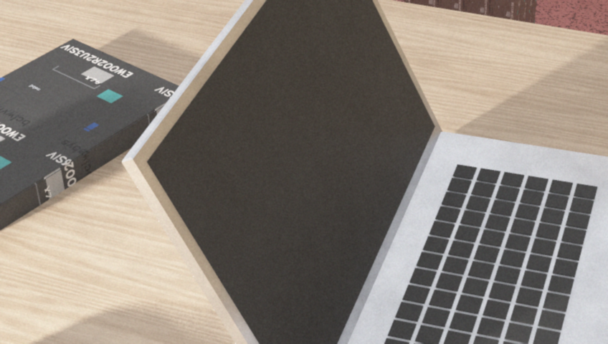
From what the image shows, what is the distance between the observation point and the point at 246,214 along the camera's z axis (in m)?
0.79

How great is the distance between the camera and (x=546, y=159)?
102.2 cm

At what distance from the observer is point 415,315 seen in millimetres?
878

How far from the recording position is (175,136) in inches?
29.22

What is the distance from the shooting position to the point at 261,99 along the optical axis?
0.83 m

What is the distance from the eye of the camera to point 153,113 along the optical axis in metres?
1.08

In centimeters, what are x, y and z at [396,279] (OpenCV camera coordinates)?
(6.6, 7.7, 91.0)

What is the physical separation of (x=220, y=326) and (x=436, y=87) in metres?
0.35

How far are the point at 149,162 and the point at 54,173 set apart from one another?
0.32m

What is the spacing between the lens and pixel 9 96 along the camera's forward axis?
3.648ft

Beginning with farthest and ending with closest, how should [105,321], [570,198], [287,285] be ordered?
1. [570,198]
2. [105,321]
3. [287,285]

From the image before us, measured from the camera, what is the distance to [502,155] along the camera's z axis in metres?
1.03

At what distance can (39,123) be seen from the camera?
1075 mm

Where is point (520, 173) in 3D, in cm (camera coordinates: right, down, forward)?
(17.1, 0.1, 100.8)

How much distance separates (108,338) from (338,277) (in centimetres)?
16.8

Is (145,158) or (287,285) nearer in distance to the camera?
(145,158)

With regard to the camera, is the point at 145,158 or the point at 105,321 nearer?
the point at 145,158

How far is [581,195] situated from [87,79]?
443 millimetres

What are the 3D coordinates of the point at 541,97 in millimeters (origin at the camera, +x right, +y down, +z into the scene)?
(208, -65, 1117)

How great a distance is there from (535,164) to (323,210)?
23.0 centimetres

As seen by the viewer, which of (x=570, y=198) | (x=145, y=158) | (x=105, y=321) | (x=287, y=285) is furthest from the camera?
(x=570, y=198)

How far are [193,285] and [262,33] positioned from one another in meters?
0.20
